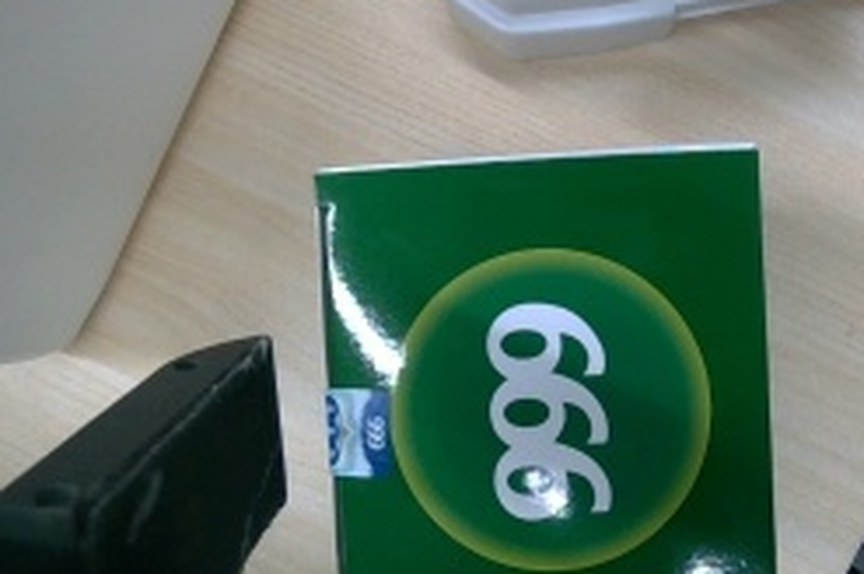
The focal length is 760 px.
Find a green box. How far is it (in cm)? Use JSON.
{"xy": [547, 288], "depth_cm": 12.7}
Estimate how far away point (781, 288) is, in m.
0.200
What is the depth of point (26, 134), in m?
0.152
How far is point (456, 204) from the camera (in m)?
0.127
